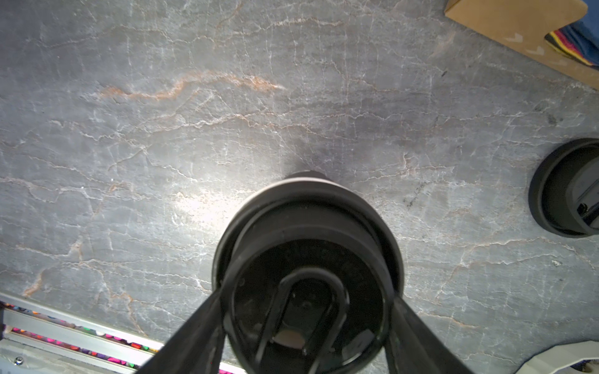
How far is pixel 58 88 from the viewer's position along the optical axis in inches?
7.82

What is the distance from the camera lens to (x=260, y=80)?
0.192 metres

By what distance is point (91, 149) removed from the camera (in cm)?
20.9

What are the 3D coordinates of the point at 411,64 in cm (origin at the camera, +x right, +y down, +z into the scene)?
(9.6, -9.6, 18.6)

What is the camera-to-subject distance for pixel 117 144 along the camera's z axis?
20.7 cm

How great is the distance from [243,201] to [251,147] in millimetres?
52

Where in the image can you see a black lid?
(308, 210)

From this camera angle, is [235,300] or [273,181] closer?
[235,300]

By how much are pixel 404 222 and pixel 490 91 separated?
5.28 inches

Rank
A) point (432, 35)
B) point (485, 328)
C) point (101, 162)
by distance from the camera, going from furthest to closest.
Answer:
1. point (485, 328)
2. point (101, 162)
3. point (432, 35)

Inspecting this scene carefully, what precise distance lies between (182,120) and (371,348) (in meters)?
0.218

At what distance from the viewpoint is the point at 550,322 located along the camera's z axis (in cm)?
23.1

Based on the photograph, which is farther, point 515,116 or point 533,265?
point 533,265

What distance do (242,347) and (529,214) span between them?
0.921ft

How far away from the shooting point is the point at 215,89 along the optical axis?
0.195 meters

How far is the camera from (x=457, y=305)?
23.0 cm

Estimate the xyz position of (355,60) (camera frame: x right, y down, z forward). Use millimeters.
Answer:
(47, -99, 187)

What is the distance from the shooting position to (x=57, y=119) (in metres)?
0.204
